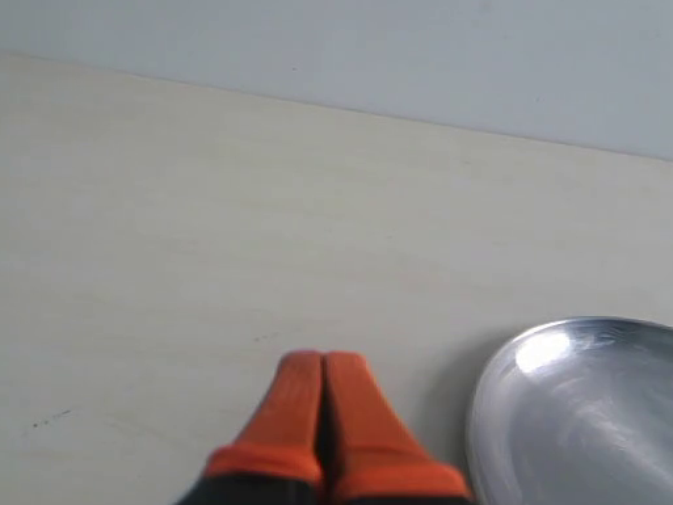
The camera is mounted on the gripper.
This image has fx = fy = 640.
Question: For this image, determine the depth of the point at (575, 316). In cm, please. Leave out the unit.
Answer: 44.7

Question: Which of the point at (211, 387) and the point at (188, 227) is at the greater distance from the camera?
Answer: point at (188, 227)

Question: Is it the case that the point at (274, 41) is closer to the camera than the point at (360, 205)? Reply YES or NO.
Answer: NO

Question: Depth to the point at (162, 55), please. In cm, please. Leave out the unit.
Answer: 63.4

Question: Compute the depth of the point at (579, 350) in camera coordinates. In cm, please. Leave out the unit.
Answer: 40.7

